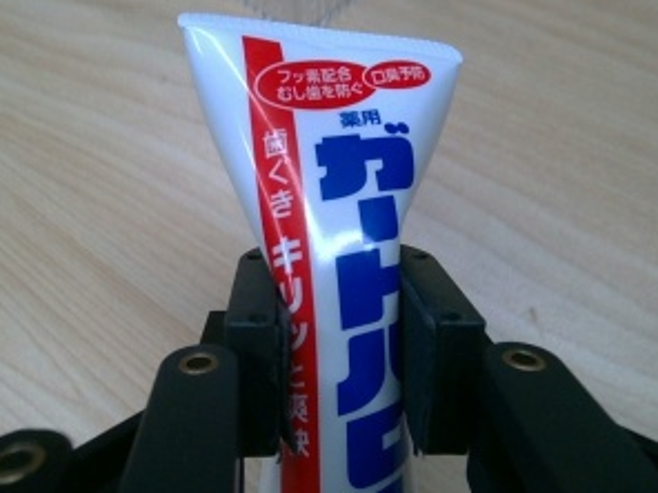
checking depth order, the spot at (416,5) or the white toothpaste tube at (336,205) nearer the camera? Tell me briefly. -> The white toothpaste tube at (336,205), it seems.
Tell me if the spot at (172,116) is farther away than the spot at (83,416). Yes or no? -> Yes.
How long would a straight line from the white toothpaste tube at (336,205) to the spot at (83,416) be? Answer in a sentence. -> That's roughly 12 centimetres.
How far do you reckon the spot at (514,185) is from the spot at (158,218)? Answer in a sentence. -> I'd say 13 centimetres.
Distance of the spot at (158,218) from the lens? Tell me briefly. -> About 17 centimetres from the camera.
